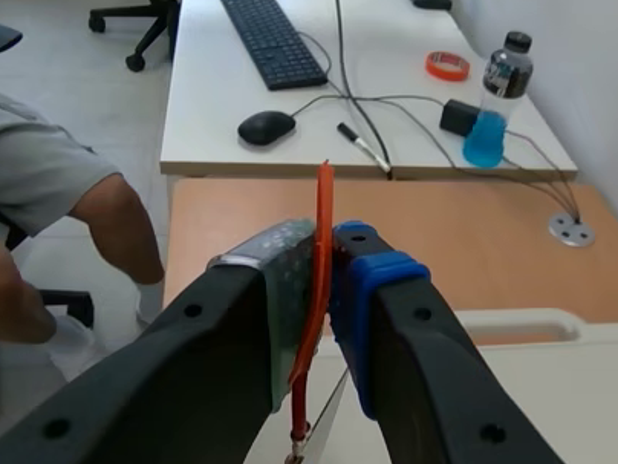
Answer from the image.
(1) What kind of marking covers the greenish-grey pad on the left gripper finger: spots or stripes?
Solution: Spots
(2) how far the spot at pixel (323, 250) from point (465, 39)
Measure in cm.
Solution: approx. 145 centimeters
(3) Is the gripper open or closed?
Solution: Nearly fully closed
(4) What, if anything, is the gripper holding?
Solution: It is holding a thin, reddish-orange strip-like object between its fingers.
(5) Judging from the image, how far is point (351, 23) from point (465, 11)? Measure in cm.
Solution: approx. 37 centimeters
(6) Between point (465, 11) and the spot at pixel (323, 250), which is nearer the lens?
Solution: the spot at pixel (323, 250)
